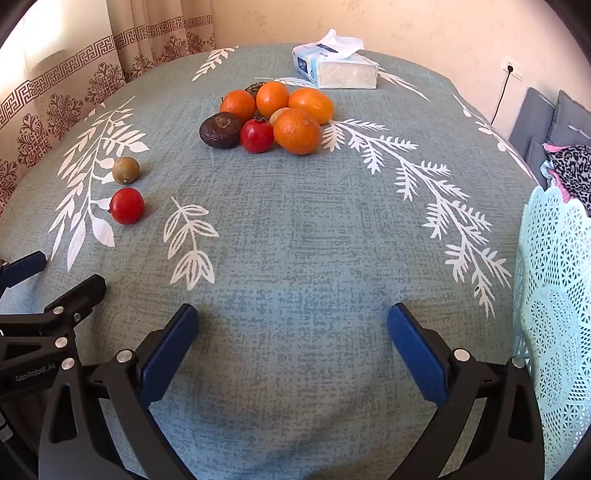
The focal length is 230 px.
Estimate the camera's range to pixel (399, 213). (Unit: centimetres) ~14.7 centimetres
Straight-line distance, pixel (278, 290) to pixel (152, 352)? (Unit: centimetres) ~6.9 centimetres
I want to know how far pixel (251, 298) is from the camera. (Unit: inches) ~4.5 inches
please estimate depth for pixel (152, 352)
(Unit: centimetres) ~6.5 centimetres
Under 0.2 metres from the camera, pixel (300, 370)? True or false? true
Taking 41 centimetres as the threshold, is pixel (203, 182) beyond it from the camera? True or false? false
